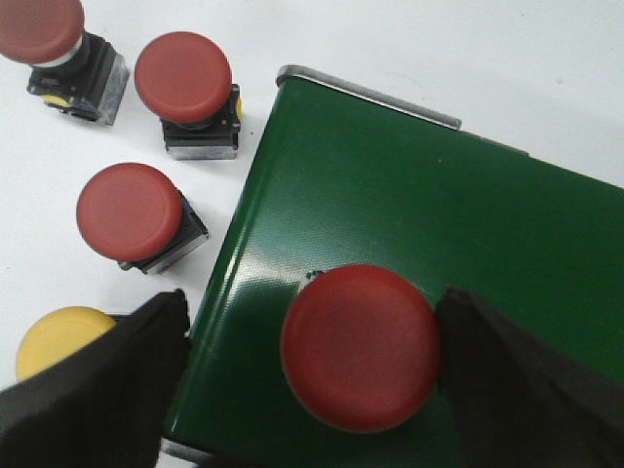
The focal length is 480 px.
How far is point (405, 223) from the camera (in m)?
0.196
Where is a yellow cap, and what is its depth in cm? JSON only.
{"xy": [68, 329], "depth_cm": 17.2}
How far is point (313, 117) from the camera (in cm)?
20.0
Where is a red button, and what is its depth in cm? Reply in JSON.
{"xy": [361, 335], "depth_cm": 11.4}
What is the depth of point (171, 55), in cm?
19.3
